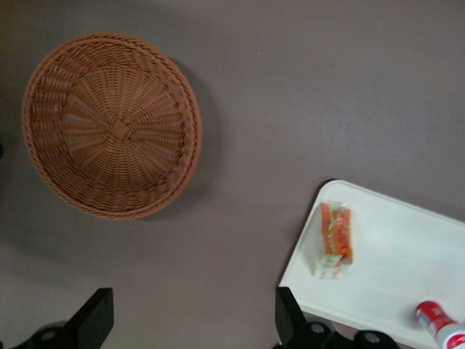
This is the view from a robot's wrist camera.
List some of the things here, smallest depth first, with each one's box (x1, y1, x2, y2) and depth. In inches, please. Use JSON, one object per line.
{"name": "red and white bottle", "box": [415, 301, 465, 349], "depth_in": 18.4}
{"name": "brown wicker basket", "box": [23, 33, 202, 220], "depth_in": 18.9}
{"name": "orange packaged food", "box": [315, 203, 353, 279], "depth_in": 19.1}
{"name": "white tray", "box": [280, 180, 465, 349], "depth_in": 20.5}

